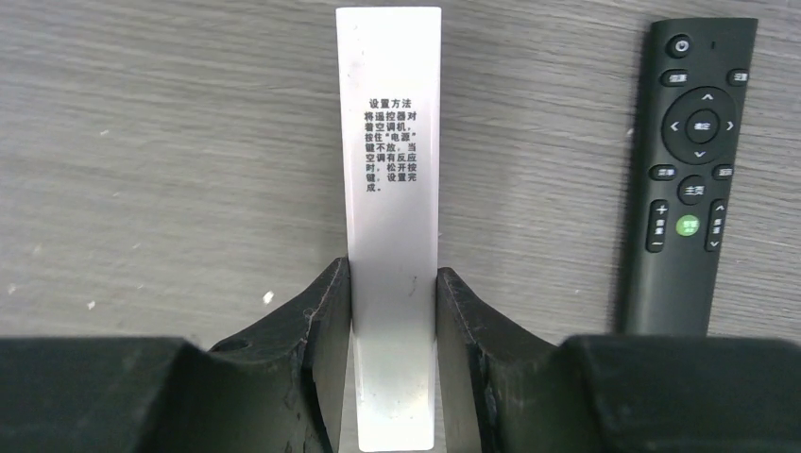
Prompt: how far do I still have to push forward to be even with the remote control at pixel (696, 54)
In cm, please. A rough figure will do. Number only.
Response: 7

Prompt: How far do the fingertips need to slide left or right to match up with the remote control (cm)? A rough figure will do. Number only. Count right as positive.
Response: +12

